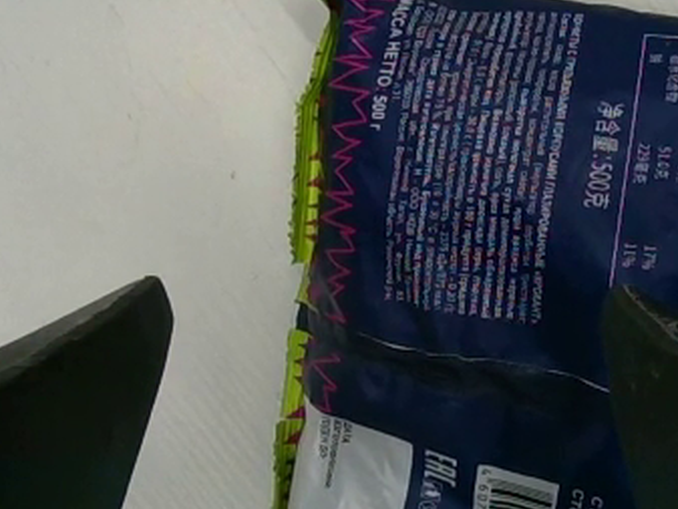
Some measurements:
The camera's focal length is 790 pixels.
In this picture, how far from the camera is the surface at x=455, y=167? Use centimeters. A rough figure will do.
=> 18 centimeters.
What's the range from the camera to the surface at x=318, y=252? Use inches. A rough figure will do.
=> 8 inches.
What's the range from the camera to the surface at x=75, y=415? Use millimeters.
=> 114 millimeters.
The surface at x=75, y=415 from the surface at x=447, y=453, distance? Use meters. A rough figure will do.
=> 0.10 meters.
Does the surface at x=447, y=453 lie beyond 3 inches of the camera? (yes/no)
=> Yes.
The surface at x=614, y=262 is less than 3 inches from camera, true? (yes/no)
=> No.
